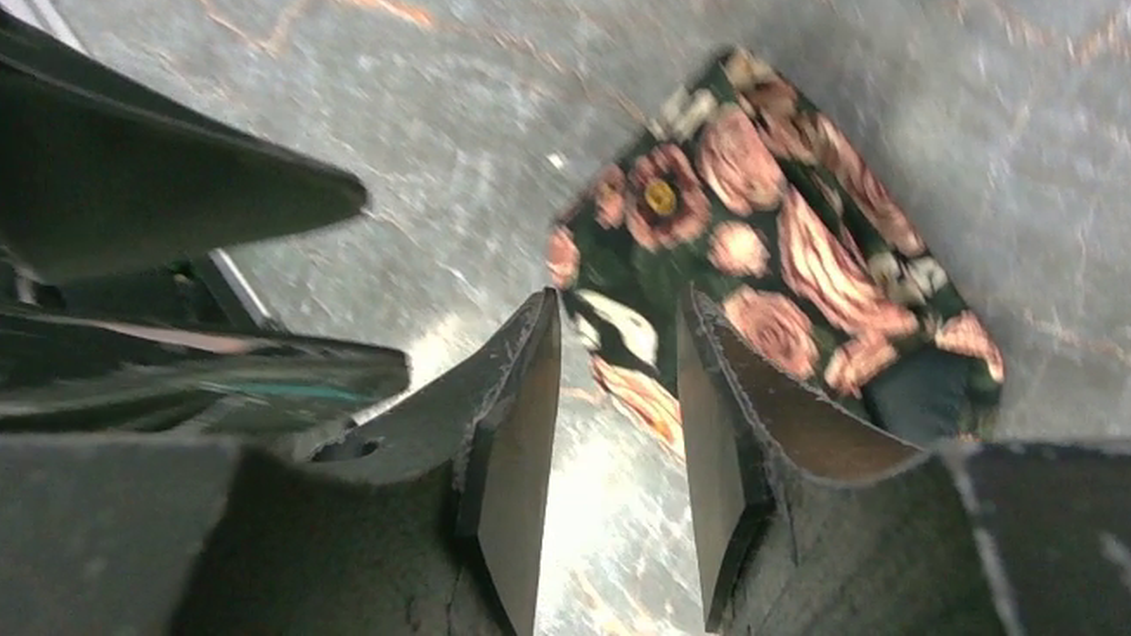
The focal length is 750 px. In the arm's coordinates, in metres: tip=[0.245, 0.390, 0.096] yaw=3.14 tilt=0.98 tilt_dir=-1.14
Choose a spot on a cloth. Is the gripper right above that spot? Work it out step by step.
Cloth: at (738, 207)
Where the gripper would land: (673, 293)
Gap right in the image ~ 0.015 m
Gap up in the image ~ 0.019 m
Image right, in the arm's axes = (cos(yaw), sin(yaw)) = (cos(3.14), sin(3.14)) = (-1.000, 0.002)
Image up, in the arm's axes = (-sin(yaw), cos(yaw)) = (-0.002, -1.000)
Move = gap right * image right + gap up * image up = 0.015 * (-1.000, 0.002) + 0.019 * (-0.002, -1.000) = (-0.015, -0.019) m
Target = tip + move = (0.245, 0.390) + (-0.015, -0.019) = (0.230, 0.371) m
Length of the move = sqrt((-0.015)**2 + (-0.019)**2) = 0.024 m
Lined up (within 0.02 m)? 0.024 >= 0.02, so no
